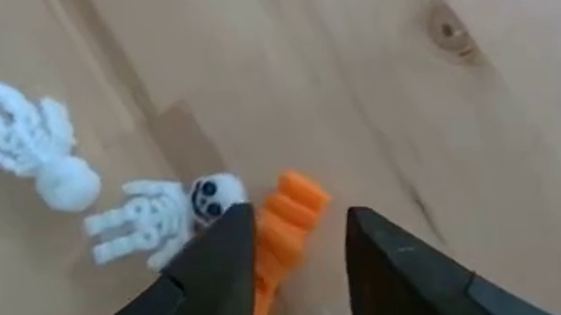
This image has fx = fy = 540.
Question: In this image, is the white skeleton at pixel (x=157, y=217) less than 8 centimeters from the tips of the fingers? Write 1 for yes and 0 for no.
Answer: 1

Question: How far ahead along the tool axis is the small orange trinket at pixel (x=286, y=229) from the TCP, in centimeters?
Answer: about 0.5 centimeters

